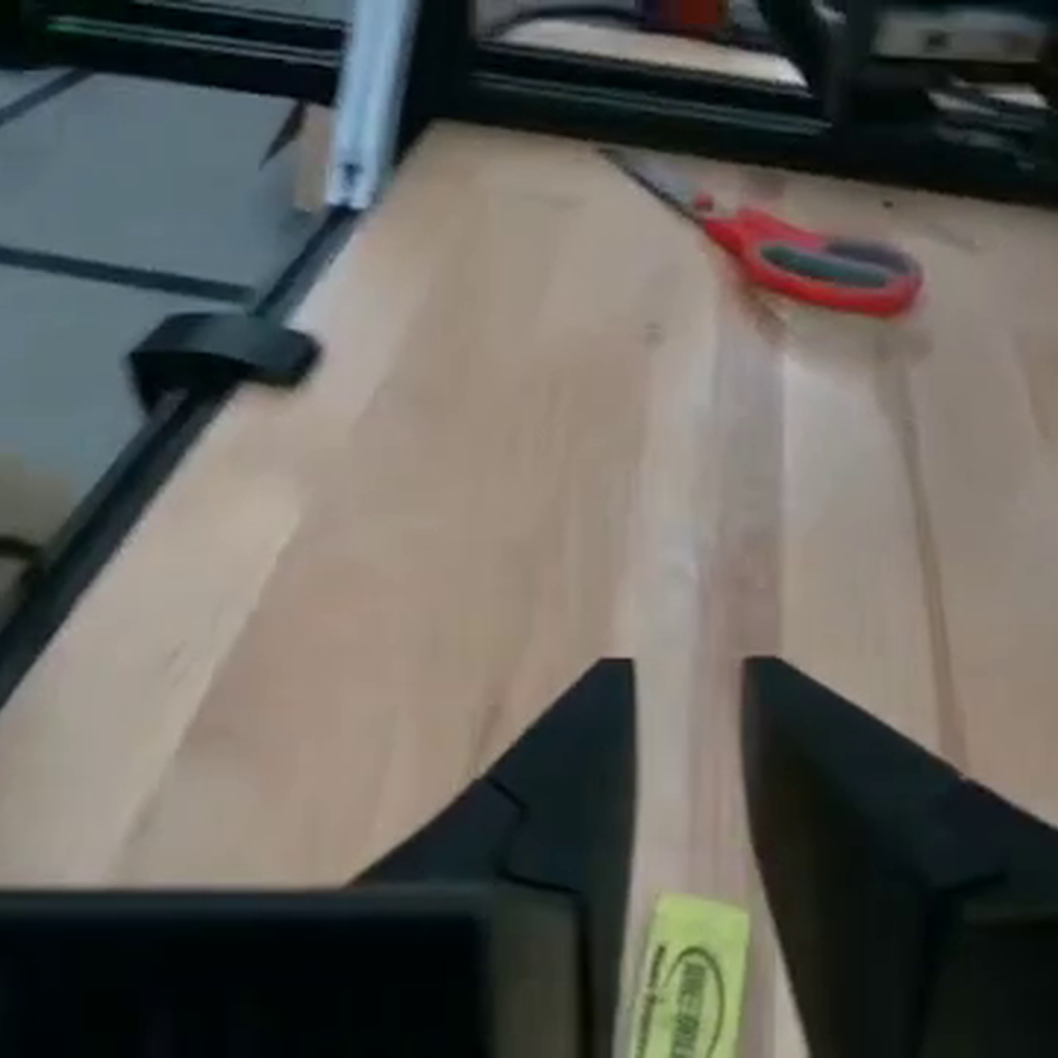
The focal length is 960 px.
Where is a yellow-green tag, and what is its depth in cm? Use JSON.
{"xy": [683, 985], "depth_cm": 19.2}
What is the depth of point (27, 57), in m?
0.505
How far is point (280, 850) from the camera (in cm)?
20.6
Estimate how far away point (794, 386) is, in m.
0.350
